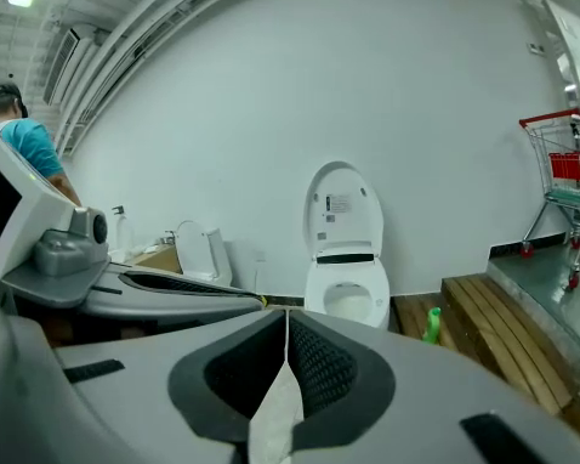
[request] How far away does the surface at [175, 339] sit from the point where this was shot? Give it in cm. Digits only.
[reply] 6.6
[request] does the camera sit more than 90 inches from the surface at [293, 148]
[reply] No
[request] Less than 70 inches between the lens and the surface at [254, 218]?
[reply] Yes
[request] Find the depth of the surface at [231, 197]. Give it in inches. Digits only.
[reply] 49.8
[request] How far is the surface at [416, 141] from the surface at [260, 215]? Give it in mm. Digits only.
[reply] 1058
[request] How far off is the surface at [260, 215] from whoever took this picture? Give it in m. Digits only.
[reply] 1.234
